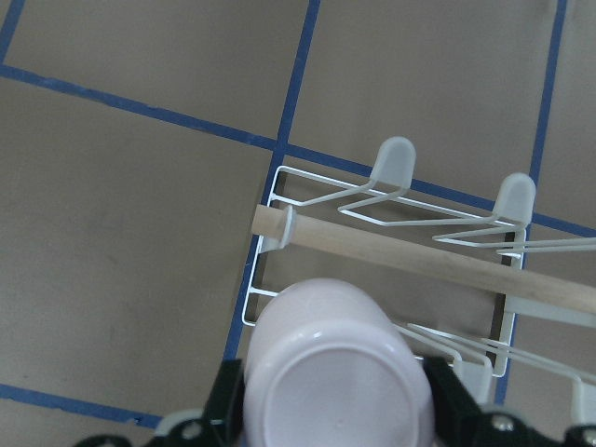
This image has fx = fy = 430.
**Question:** What's the camera's distance to the spot at pixel [166, 97]?
a. 40 millimeters
b. 360 millimeters
c. 172 millimeters
d. 83 millimeters
**Answer:** b

**Question:** How far do you reckon the spot at pixel [166, 97] is from the spot at pixel [413, 201]?
a. 227 millimeters
b. 419 millimeters
c. 771 millimeters
**Answer:** a

**Question:** How far is the spot at pixel [147, 196] from where the picture was taken?
a. 199 millimeters
b. 616 millimeters
c. 350 millimeters
**Answer:** c

**Question:** Need depth of the spot at pixel [197, 196] from the camera.
a. 356 millimeters
b. 580 millimeters
c. 134 millimeters
d. 218 millimeters
**Answer:** a

**Question:** Estimate depth: the spot at pixel [413, 201].
a. 185 millimeters
b. 376 millimeters
c. 1545 millimeters
d. 762 millimeters
**Answer:** b

**Question:** I want to know how far the spot at pixel [420, 400] is from the camera.
a. 63 millimeters
b. 133 millimeters
**Answer:** b

**Question:** What's the depth to the spot at pixel [342, 390]?
a. 66 millimeters
b. 133 millimeters
c. 93 millimeters
d. 189 millimeters
**Answer:** b

**Question:** Tell me how far it is between the spot at pixel [197, 196] and the spot at pixel [314, 408].
a. 57 millimeters
b. 119 millimeters
c. 532 millimeters
d. 252 millimeters
**Answer:** d

